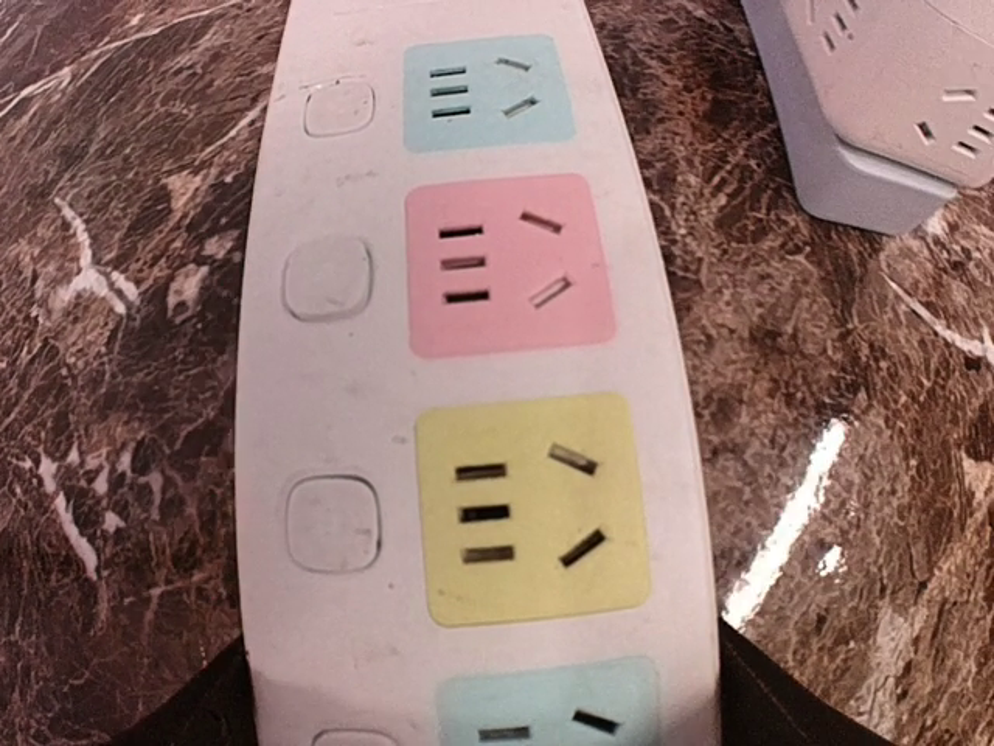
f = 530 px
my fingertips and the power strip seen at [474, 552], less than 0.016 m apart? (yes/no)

no

